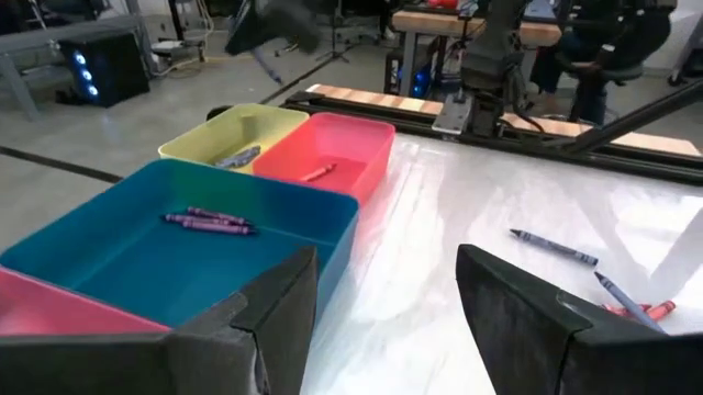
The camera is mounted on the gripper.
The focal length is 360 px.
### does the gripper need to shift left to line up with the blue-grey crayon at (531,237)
No.

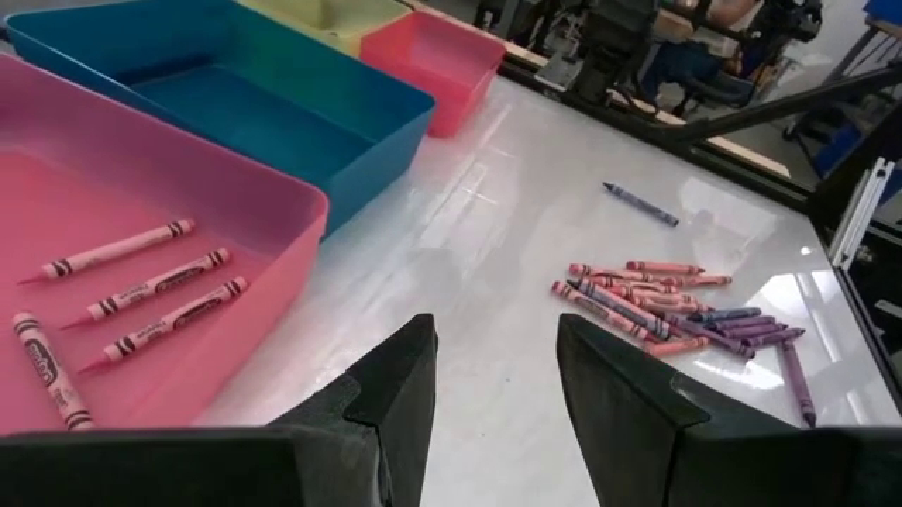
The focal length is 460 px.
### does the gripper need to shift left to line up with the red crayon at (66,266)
Yes.

